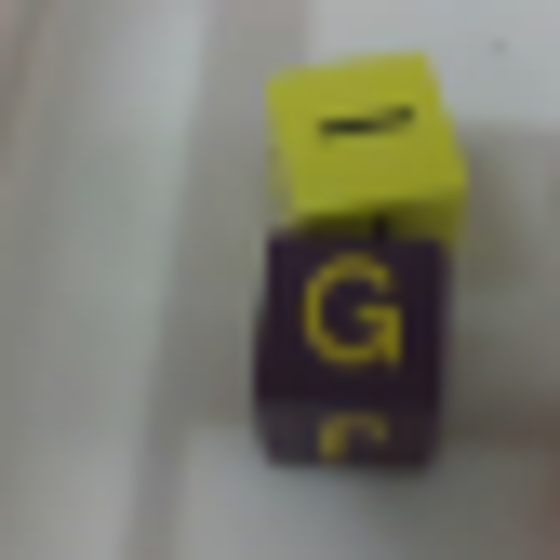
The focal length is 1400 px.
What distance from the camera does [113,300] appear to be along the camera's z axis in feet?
0.99

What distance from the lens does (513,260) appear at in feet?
1.01

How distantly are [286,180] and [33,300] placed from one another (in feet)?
0.21

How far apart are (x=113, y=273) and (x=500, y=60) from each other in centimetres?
10.5

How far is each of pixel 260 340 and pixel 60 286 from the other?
0.06 m

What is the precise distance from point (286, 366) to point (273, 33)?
10.5 cm

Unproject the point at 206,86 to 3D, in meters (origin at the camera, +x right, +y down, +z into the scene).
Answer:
(-0.017, -0.045, 0.325)

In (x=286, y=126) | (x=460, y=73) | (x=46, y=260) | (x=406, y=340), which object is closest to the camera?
(x=406, y=340)

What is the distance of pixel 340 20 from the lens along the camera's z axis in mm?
334

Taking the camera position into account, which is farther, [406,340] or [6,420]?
[6,420]

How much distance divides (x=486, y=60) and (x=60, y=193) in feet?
0.34

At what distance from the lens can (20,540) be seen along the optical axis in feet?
0.91

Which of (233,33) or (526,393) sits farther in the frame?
(233,33)

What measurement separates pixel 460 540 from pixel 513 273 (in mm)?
61

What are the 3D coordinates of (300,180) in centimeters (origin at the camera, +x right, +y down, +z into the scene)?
(0.4, -2.0, 27.5)

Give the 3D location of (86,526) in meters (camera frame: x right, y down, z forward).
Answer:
(-0.038, 0.049, 0.280)

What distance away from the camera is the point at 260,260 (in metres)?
0.31

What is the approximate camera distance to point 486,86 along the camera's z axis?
0.33 m

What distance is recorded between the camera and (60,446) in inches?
11.29

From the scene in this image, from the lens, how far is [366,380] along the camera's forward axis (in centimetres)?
25.7

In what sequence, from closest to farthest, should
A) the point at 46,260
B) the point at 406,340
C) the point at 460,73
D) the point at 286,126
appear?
the point at 406,340 → the point at 286,126 → the point at 46,260 → the point at 460,73

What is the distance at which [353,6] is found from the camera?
33.6 cm

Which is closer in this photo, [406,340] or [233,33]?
[406,340]
